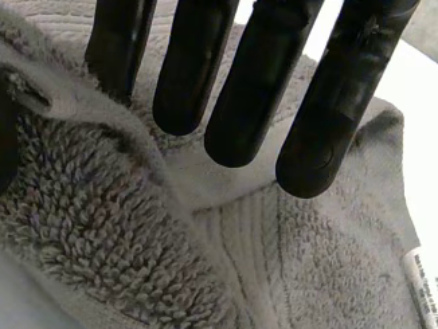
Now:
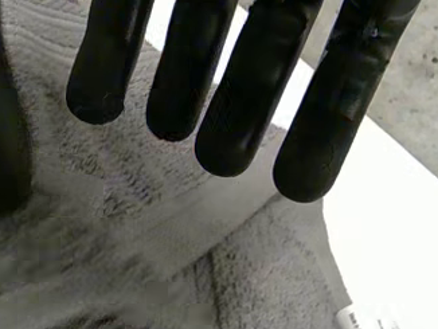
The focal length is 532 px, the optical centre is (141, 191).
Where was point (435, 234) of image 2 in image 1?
[418, 91]
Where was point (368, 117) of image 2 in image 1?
hidden
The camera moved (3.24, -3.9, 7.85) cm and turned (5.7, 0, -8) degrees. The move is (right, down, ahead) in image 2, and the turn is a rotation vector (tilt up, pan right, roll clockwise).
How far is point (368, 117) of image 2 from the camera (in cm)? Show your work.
In image 1: hidden, so can't triangulate
Depth ≈ 52.4 cm
